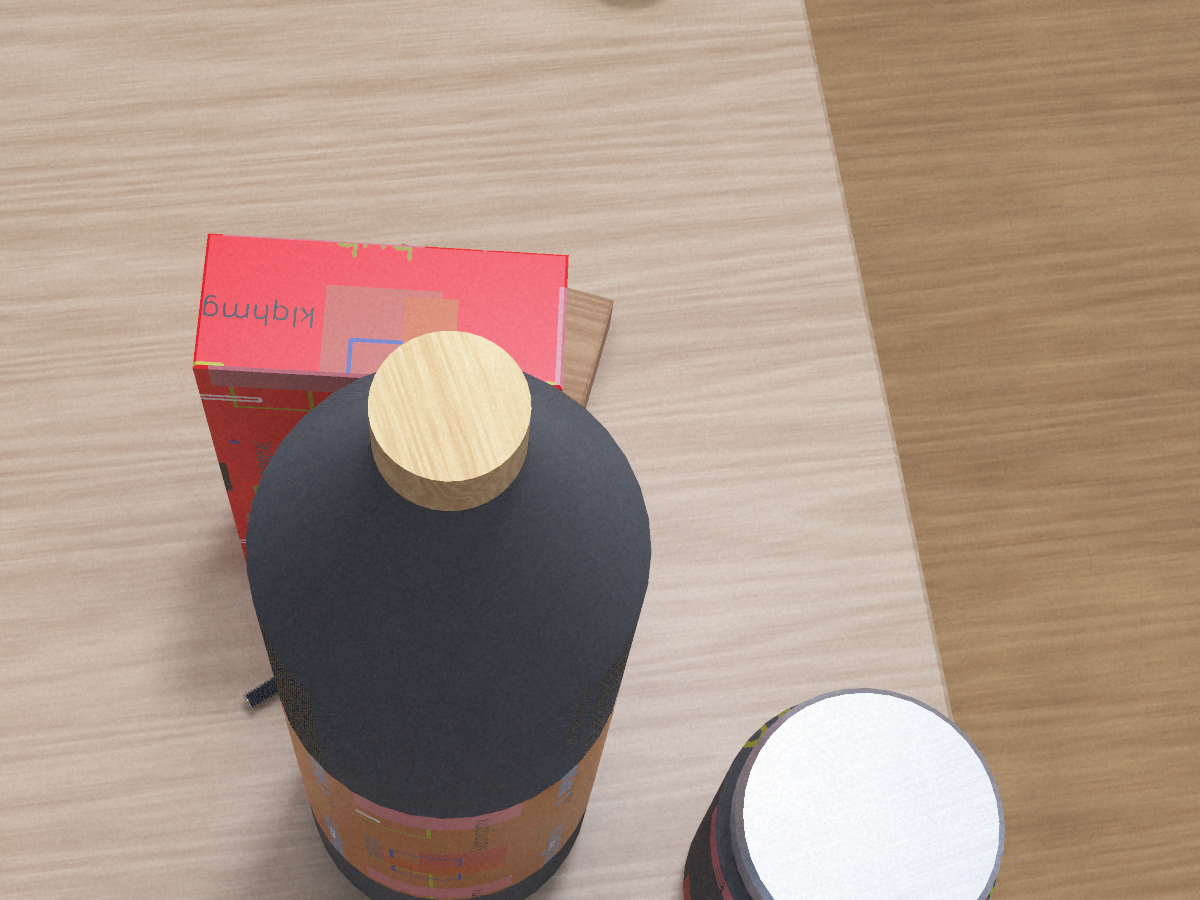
Please tell me the depth of the surface at (707, 787) as seen from the camera. No need to be exact. Answer in a sentence.

I'd estimate 27 in.

Camera distance of the bottle at (448, 616)? No need to be exact. Tell me briefly.

Roughly 17 in from the viewpoint.

Using depth, how far is the surface at (707, 787) from the surface at (509, 553)? No need to be exact. Tell me briefly.

11 in or so.

